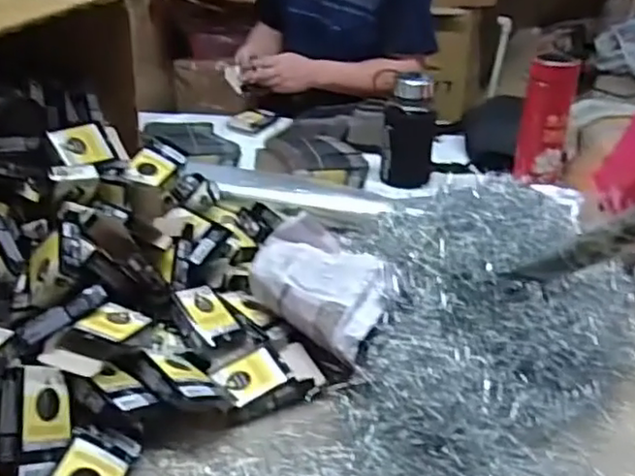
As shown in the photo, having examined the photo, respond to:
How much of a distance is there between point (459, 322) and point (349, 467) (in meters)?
0.167

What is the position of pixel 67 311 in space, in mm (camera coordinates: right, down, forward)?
(-223, 66, 553)

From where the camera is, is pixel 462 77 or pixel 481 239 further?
pixel 462 77

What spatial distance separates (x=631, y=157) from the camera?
2.472 ft

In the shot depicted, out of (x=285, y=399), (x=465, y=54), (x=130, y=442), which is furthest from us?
(x=465, y=54)

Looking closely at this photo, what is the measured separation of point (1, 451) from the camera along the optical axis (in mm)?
468

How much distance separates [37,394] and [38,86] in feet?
1.276

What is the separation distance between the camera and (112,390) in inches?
20.90

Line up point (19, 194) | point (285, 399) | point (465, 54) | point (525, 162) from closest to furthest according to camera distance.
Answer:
point (285, 399)
point (19, 194)
point (525, 162)
point (465, 54)

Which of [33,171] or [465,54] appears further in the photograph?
[465,54]

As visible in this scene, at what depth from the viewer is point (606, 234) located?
17.36 inches

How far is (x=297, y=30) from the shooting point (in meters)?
1.467

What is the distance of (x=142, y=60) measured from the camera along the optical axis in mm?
2620

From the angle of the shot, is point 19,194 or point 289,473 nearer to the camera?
point 289,473

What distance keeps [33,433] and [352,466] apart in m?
0.256

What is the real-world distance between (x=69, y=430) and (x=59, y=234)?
0.180m

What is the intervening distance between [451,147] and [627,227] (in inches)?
30.12

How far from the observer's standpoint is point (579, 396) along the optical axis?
58.8cm

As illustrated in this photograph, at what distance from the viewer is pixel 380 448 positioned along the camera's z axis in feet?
1.759

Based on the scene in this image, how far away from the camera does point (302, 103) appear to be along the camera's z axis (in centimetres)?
145.3

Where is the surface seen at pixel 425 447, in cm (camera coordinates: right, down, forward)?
(8.9, 17.3, 53.8)

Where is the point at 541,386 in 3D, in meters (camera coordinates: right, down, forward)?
(0.200, 0.133, 0.586)

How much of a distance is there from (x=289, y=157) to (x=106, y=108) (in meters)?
0.288
